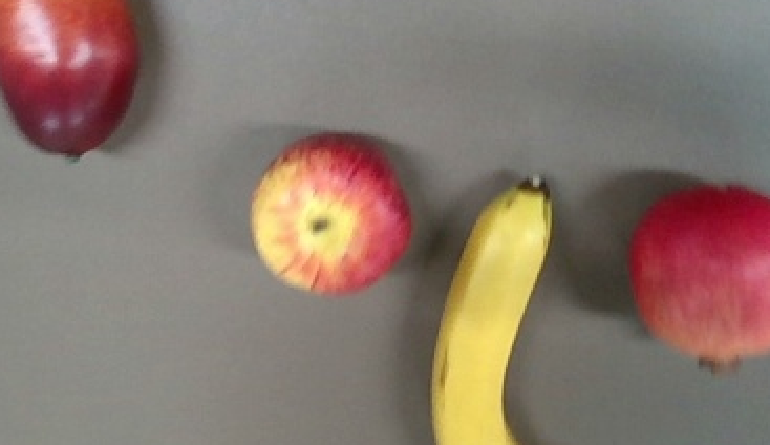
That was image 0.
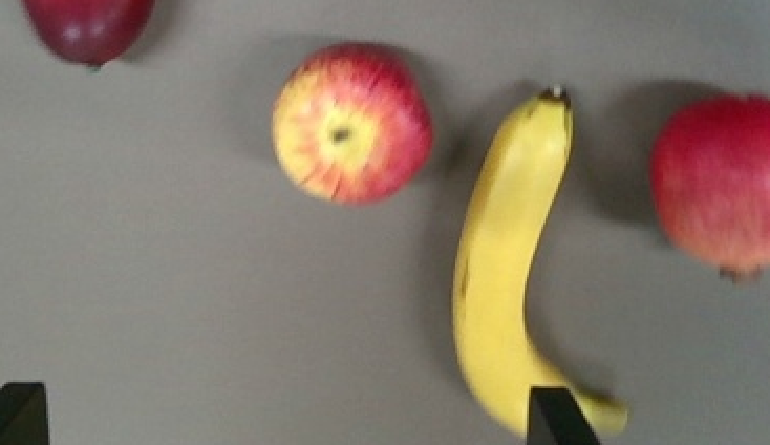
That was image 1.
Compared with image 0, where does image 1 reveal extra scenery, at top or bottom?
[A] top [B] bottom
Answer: [B] bottom
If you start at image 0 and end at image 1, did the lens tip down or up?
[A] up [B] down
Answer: [B] down
